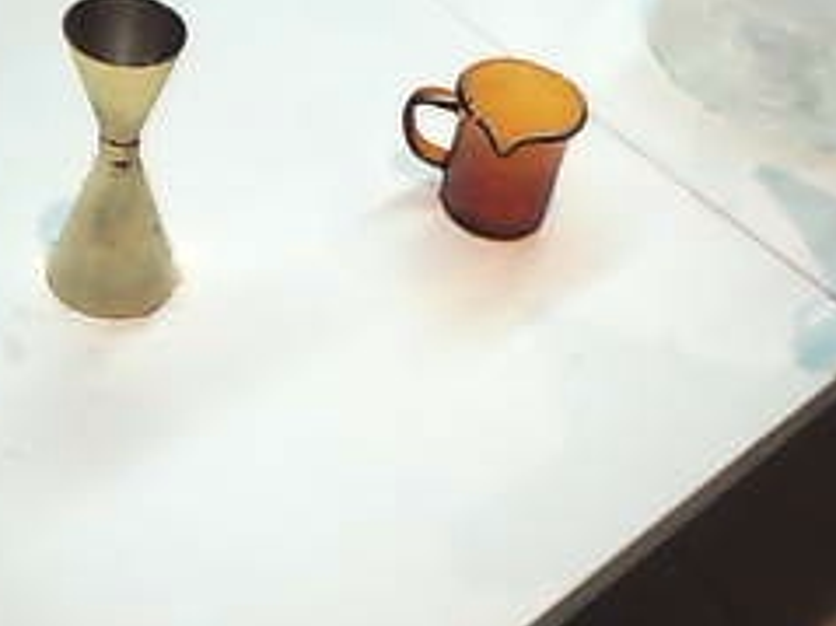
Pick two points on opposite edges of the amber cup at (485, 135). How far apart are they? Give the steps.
Real size ~ 7.5 cm
Edges: (451, 215), (517, 61)
Size in pixels = sqrt((517 - 451)**2 + (215 - 61)**2) = 168 px
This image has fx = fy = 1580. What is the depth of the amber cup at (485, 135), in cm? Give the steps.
Depth = focal length * real size / size in pixels = 1580 * 7.5 / 168 = 70.5 cm
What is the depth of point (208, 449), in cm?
59.0
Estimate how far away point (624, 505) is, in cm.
61.5
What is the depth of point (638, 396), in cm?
65.7
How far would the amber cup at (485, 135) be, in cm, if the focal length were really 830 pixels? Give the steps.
Depth = focal length * real size / size in pixels = 830 * 7.5 / 168 = 37.1 cm
